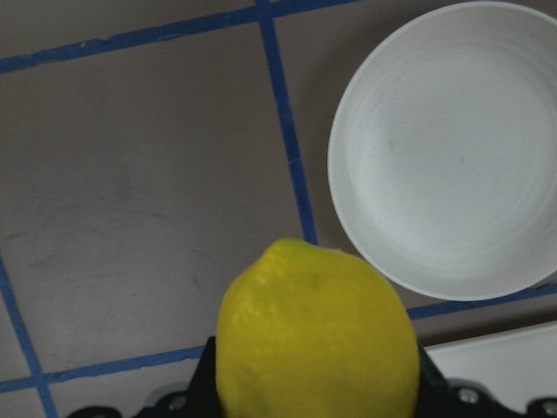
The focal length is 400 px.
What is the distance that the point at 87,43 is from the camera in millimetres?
280

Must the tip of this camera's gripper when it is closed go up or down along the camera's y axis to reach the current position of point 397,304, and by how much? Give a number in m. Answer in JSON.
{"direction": "up", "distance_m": 0.026}

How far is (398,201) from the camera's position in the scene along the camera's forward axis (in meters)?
0.299

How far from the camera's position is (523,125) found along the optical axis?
0.289 metres

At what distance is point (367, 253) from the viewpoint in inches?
11.10

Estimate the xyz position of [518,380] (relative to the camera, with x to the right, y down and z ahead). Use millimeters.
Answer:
(193, 139, 326)

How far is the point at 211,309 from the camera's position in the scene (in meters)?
0.318

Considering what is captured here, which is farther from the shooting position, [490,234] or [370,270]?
[490,234]

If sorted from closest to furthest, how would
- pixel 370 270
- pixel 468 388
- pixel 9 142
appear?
pixel 468 388 < pixel 370 270 < pixel 9 142

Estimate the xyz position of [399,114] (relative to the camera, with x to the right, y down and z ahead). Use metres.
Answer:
(0.085, -0.067, 0.287)

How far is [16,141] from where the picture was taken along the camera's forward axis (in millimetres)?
292

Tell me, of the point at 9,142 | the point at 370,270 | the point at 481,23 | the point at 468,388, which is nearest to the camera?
the point at 468,388

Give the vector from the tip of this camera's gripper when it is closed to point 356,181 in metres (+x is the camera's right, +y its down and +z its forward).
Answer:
(0.043, -0.078, 0.133)

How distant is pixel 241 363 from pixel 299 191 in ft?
0.630

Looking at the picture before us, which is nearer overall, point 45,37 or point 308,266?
point 308,266

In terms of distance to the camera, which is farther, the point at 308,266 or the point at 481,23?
the point at 481,23

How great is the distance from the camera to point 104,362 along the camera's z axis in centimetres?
32.7

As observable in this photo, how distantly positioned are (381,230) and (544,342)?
0.164 meters

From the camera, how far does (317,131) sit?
292 millimetres

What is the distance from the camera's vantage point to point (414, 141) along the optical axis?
0.291 meters

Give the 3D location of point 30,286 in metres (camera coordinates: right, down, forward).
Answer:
(-0.195, 0.061, 0.314)

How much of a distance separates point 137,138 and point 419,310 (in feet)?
0.822

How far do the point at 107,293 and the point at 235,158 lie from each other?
146 millimetres

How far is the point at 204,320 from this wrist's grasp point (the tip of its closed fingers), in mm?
177

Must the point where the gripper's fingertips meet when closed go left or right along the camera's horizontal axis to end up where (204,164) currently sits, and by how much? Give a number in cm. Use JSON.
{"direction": "left", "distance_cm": 6.7}

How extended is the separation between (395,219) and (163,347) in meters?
0.209

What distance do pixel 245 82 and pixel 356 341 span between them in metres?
0.218
